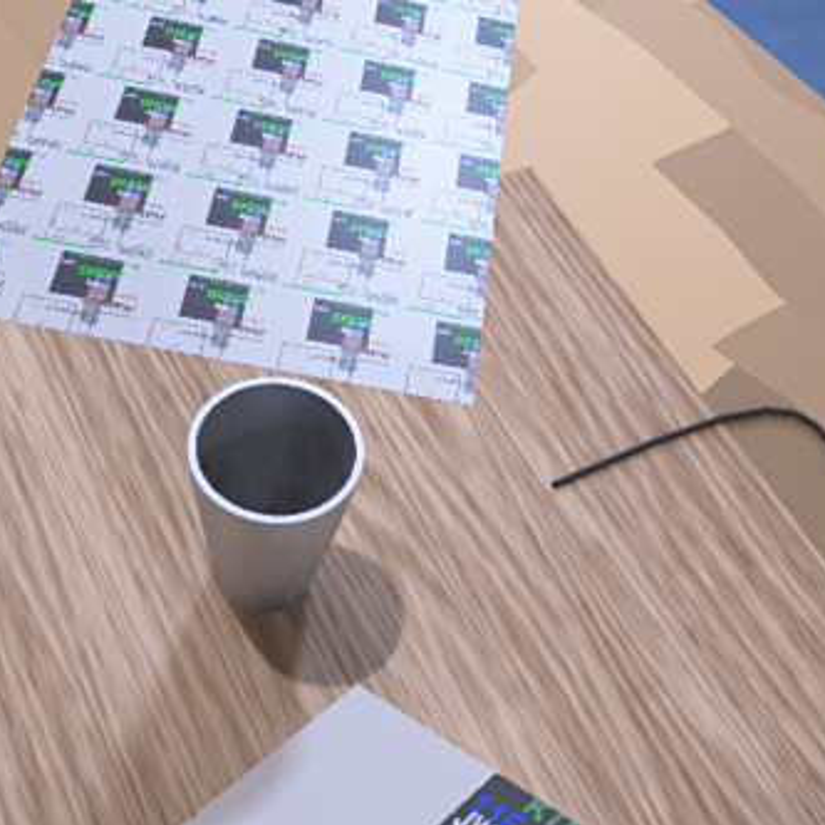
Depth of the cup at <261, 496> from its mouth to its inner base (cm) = 7.5
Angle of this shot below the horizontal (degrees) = 54
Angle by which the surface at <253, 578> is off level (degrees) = 82
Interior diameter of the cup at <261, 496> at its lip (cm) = 4.8
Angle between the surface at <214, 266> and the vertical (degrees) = 90
